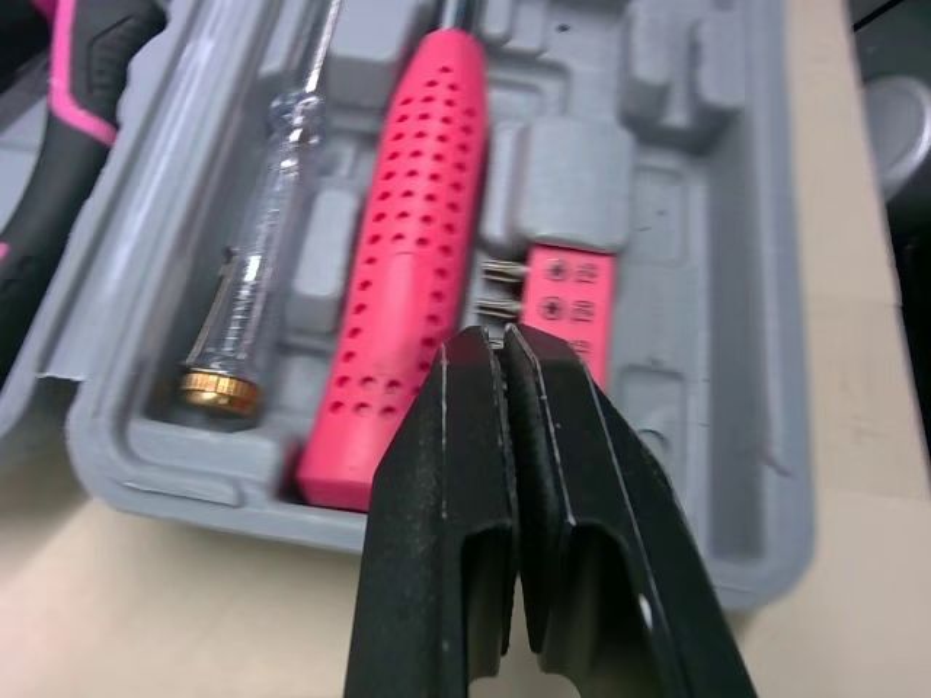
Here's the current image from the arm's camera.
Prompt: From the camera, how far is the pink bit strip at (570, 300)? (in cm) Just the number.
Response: 10.9

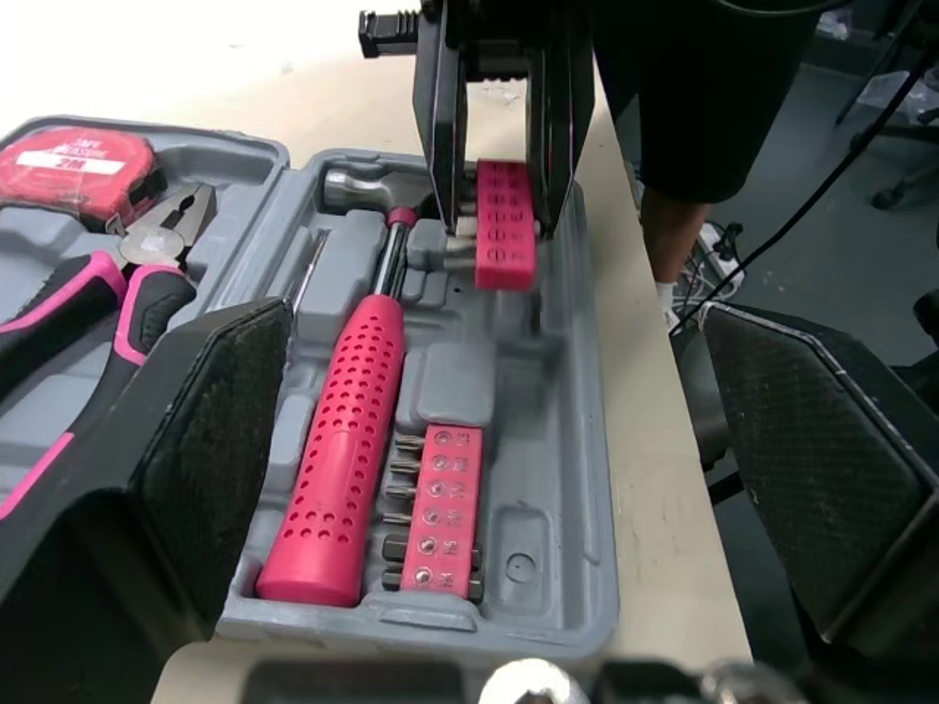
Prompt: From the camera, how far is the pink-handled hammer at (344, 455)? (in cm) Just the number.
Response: 15.7

